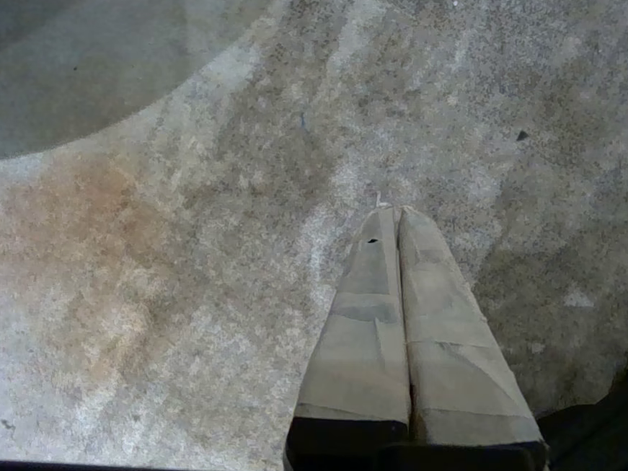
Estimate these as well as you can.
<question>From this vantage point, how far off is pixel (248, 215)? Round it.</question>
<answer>Close to 0.55 metres.</answer>
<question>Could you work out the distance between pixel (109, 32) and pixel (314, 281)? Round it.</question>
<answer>~0.37 metres</answer>
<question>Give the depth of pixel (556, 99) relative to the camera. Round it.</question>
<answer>About 0.50 metres from the camera.</answer>
